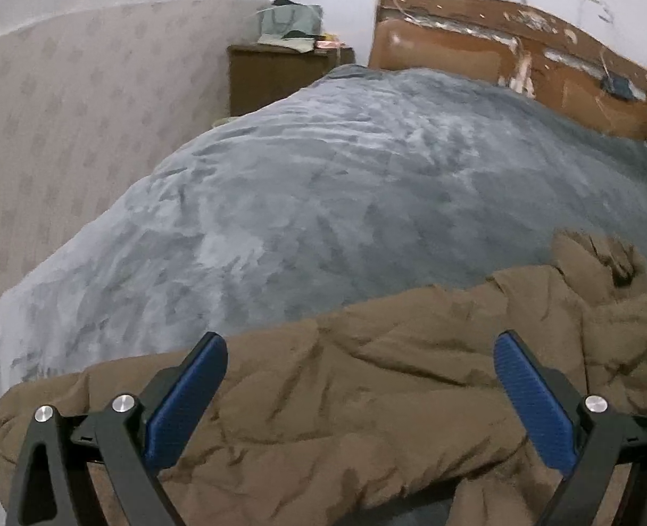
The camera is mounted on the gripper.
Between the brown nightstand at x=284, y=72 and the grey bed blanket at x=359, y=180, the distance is 1.419 metres.
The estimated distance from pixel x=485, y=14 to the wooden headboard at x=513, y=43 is 0.245 metres.
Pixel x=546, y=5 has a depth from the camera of 1.118 metres.
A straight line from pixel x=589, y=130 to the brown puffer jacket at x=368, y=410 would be 1.770 metres long.
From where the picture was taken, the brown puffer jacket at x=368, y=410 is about 0.200 metres away.
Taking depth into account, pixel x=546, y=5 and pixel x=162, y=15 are 2.076 metres apart.
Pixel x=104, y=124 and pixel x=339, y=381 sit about 1.368 metres from each other.
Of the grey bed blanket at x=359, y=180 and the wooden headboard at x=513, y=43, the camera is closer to the grey bed blanket.
